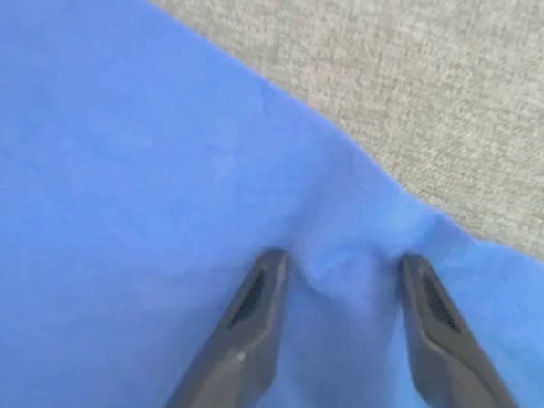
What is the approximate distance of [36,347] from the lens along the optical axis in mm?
106

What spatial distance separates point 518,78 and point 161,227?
87 millimetres

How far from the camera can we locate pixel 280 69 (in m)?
0.100

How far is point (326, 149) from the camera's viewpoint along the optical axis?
0.102 m

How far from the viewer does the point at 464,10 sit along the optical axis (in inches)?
3.75

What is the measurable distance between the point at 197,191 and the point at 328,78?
3.9 centimetres

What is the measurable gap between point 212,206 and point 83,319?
0.039 metres

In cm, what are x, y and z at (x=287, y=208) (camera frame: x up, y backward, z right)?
(-0.1, -10.6, 0.4)

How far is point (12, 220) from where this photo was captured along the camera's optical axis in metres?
0.109

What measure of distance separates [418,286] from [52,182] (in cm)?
8.5

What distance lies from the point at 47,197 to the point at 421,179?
3.32 inches

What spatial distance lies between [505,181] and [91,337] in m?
0.100

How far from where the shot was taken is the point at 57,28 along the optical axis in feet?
0.344

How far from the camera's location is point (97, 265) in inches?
4.31

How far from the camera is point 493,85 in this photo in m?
0.094

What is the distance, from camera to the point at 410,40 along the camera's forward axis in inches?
3.79

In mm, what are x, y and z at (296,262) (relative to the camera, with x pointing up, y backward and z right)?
(-14, -106, 6)

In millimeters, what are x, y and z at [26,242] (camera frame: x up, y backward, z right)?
(-9, -109, -56)
